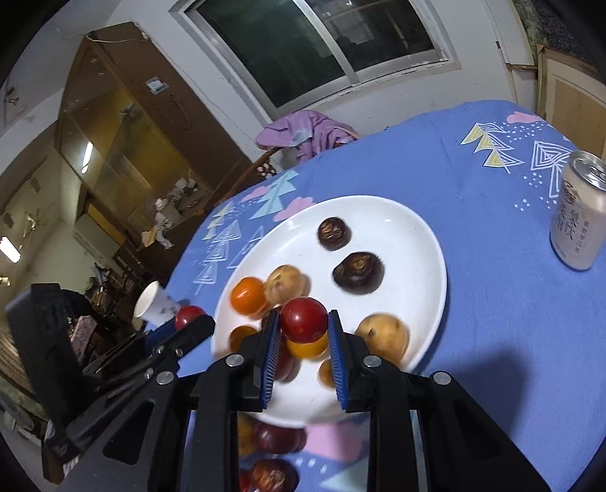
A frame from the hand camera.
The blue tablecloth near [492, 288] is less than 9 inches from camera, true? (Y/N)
Y
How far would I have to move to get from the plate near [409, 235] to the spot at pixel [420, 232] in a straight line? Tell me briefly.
0.6 inches or so.
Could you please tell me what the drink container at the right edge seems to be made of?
Metal, probably aluminium.
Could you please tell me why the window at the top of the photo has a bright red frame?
The window frame is actually white or pale grey, rather than bright red.
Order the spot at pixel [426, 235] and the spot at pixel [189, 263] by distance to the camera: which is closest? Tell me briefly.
The spot at pixel [426, 235], it seems.
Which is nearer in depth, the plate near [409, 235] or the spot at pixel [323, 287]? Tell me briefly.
The nearer one is the plate near [409, 235].
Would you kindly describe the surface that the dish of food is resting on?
It is resting on a table covered with a blue cloth that has printed shapes on it.
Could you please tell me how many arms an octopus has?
An octopus has eight arms.
